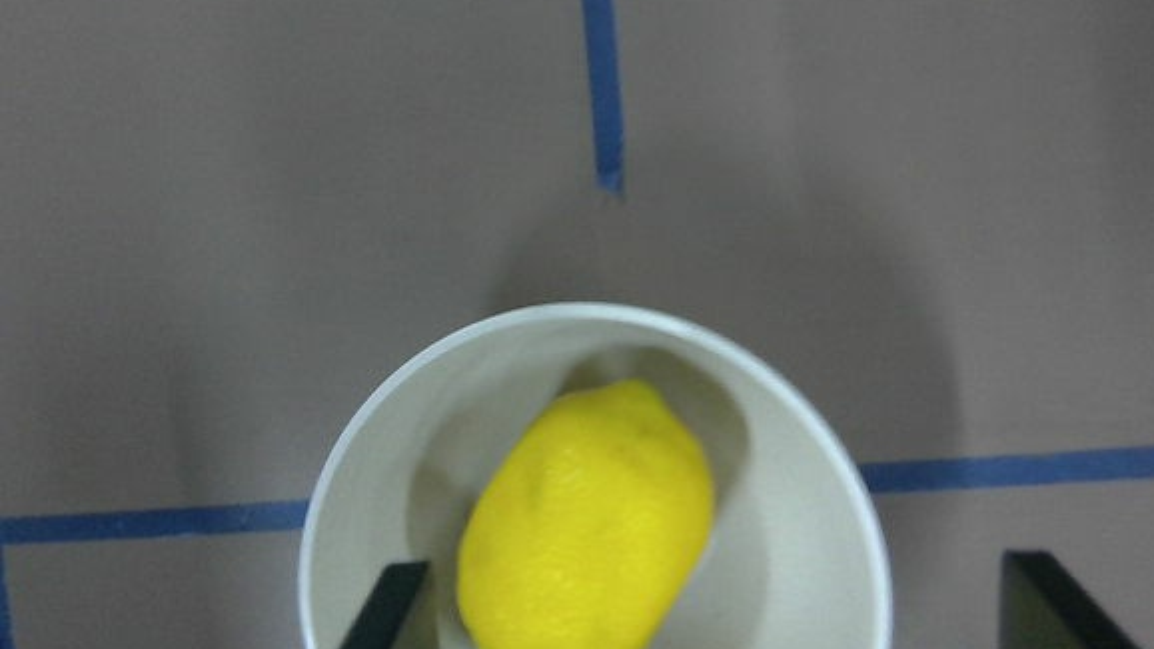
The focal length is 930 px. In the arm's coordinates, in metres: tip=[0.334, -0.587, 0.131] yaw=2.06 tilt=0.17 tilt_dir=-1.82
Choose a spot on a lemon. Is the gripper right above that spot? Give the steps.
Lemon: at (587, 530)
Going straight down, the gripper lands at: (739, 432)
Offset right in the image ≈ -0.038 m
Offset up in the image ≈ -0.017 m
Image right, in the arm's axes = (cos(yaw), sin(yaw)) = (cos(2.06), sin(2.06)) = (-0.470, 0.883)
Image up, in the arm's axes = (-sin(yaw), cos(yaw)) = (-0.883, -0.470)
Move = offset right * image right + offset up * image up = -0.038 * (-0.470, 0.883) + (-0.017) * (-0.883, -0.470) = (0.033, -0.026) m
New position = tip + move = (0.334, -0.587) + (0.033, -0.026) = (0.367, -0.613) m
Length of the move = sqrt(0.033^2 + (-0.026)^2) = 0.042 m
Lined up (within 0.02 m)? 0.042 >= 0.02, so no
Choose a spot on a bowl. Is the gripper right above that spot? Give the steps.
Bowl: at (773, 632)
Going straight down, the gripper lands at: (739, 432)
Offset right in the image ≈ 0.010 m
Offset up in the image ≈ -0.061 m
Image right, in the arm's axes = (cos(yaw), sin(yaw)) = (cos(2.06), sin(2.06)) = (-0.470, 0.883)
Image up, in the arm's axes = (-sin(yaw), cos(yaw)) = (-0.883, -0.470)
Move = offset right * image right + offset up * image up = 0.010 * (-0.470, 0.883) + (-0.061) * (-0.883, -0.470) = (0.049, 0.037) m
New position = tip + move = (0.334, -0.587) + (0.049, 0.037) = (0.383, -0.550) m
Length of the move = sqrt(0.049^2 + 0.037^2) = 0.061 m
Lined up (within 0.02 m)? 0.061 >= 0.02, so no
